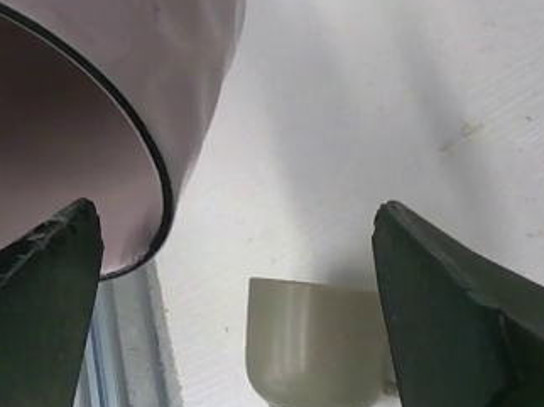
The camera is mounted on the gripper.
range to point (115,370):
41.4 cm
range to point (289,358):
27.5 cm
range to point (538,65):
30.6 cm
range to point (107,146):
17.8 cm
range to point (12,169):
17.7 cm
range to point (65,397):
12.1 cm
